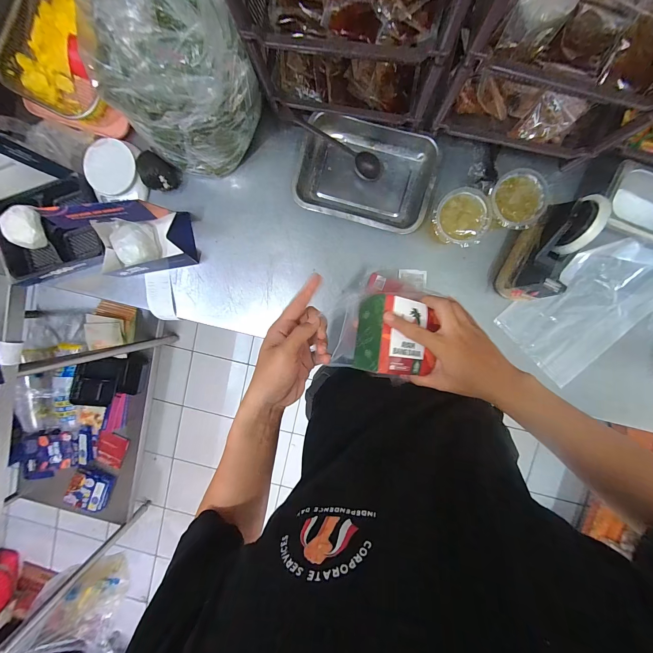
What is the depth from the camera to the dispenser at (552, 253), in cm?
51.8
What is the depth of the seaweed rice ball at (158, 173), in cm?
59.0
